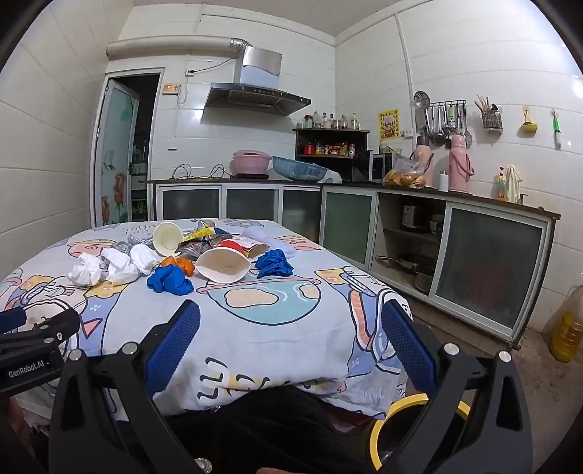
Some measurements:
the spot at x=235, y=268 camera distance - 0.315 meters.
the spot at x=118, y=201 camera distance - 1.578 meters.
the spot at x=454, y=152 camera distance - 0.845 meters.
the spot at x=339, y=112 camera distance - 1.802 meters.
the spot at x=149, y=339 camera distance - 0.071 meters.
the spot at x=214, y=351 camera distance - 0.183 meters.
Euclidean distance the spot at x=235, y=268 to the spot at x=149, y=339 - 0.245 meters.
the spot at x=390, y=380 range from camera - 0.220 meters.
